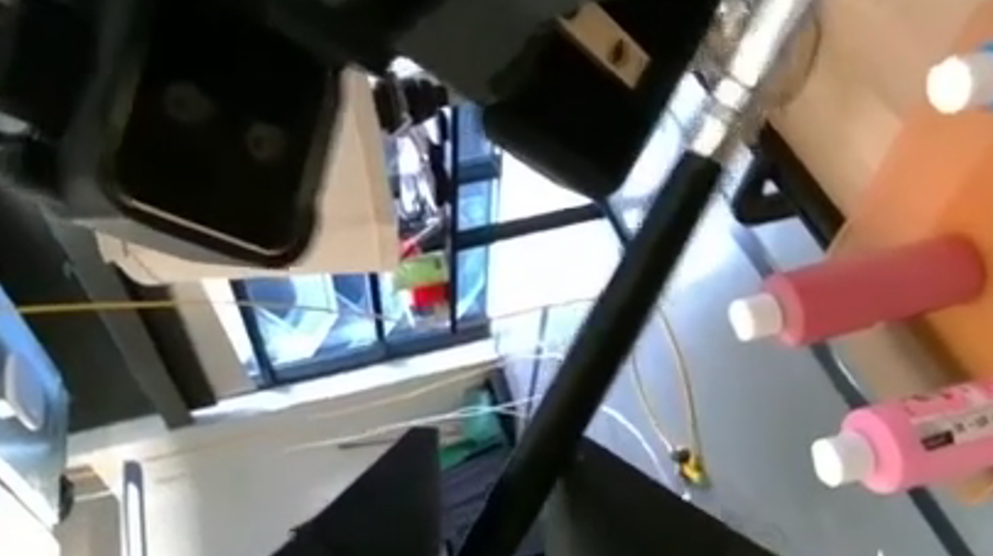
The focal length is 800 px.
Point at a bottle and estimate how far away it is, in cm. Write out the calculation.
Pixel: (923, 439)
Edge pixels: (942, 390), (963, 476)
Size in pixels = sqrt((963 - 942)^2 + (476 - 390)^2) = 89 px
Physical size ≈ 5.0 cm
Depth = focal length * physical size / size in pixels = 800 * 5.0 / 89 = 44.9 cm
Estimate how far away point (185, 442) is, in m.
4.942
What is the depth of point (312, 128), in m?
0.155
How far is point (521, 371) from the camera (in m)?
4.981
